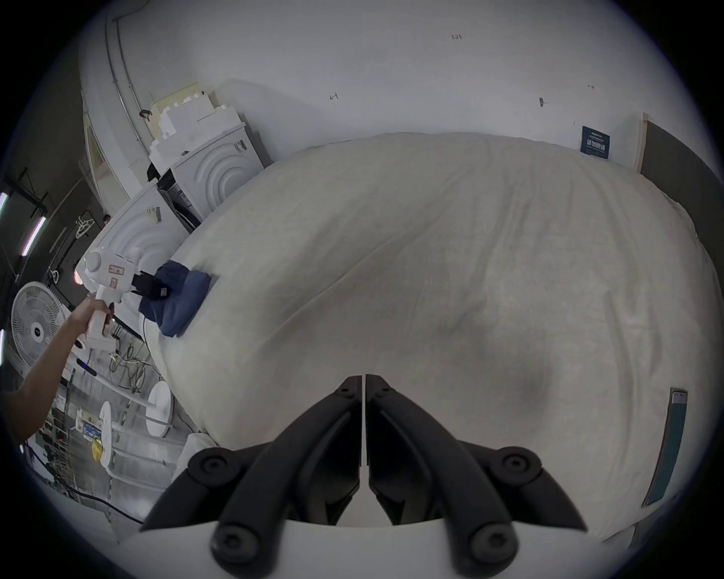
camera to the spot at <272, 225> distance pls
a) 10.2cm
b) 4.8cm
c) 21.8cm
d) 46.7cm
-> d)
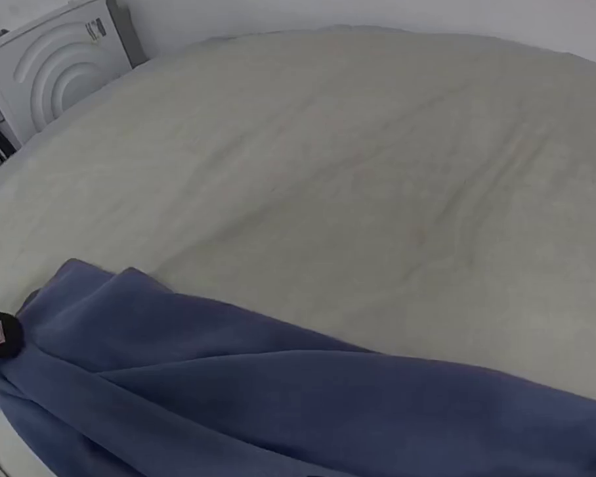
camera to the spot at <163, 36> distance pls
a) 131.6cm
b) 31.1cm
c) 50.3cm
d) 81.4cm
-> a)
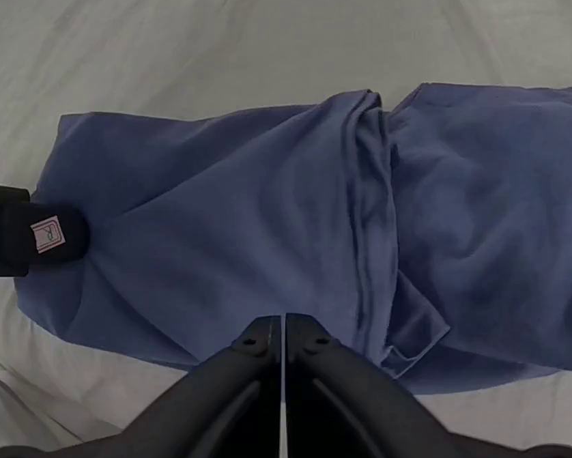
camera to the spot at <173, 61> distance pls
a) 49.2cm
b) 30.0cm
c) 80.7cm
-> b)
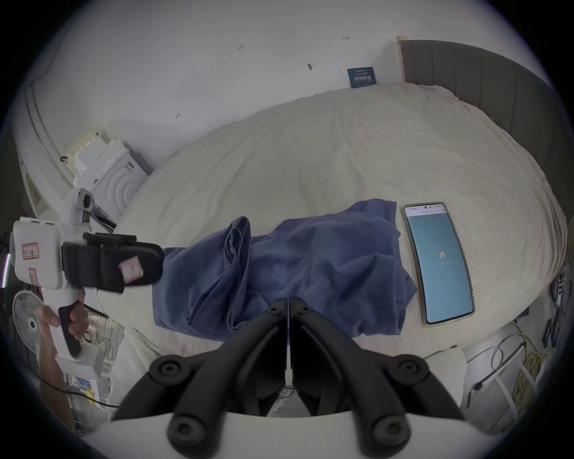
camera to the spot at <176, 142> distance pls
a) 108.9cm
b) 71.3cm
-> a)
